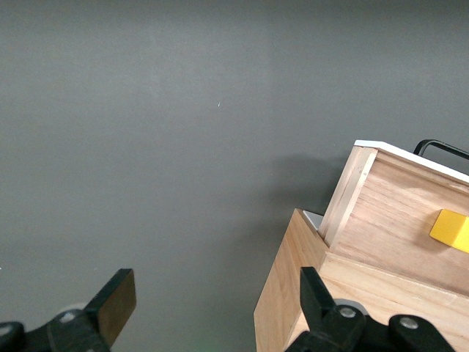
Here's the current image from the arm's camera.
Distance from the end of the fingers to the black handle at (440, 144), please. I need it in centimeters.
About 39.9 cm.

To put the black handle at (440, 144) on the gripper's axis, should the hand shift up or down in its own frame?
Up.

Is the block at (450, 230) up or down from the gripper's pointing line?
Down.

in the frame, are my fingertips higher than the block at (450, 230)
No.

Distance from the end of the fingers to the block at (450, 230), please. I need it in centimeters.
About 41.4 cm.

